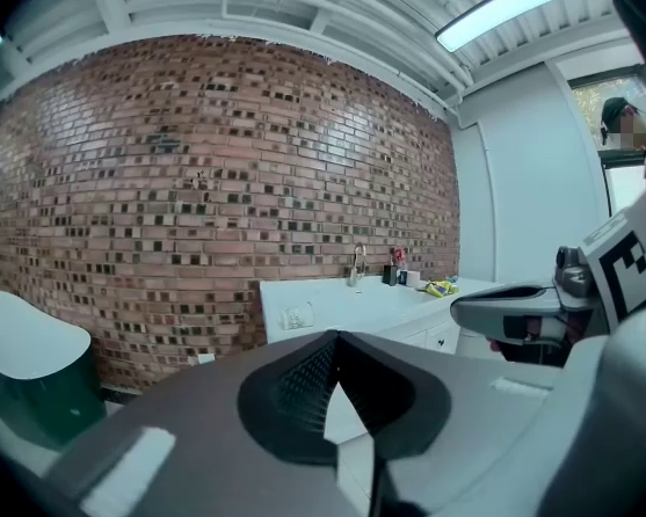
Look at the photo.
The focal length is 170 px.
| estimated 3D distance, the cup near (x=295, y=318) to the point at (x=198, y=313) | 24.1 inches. |
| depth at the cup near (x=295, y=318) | 19.3 inches. |
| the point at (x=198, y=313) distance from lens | 30.2 inches. |
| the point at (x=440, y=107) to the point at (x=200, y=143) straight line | 98.1 inches. |
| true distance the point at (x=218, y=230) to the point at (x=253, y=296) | 14.4 inches. |
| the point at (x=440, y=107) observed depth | 55.1 inches. |
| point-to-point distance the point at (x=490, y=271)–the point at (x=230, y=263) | 82.1 inches. |
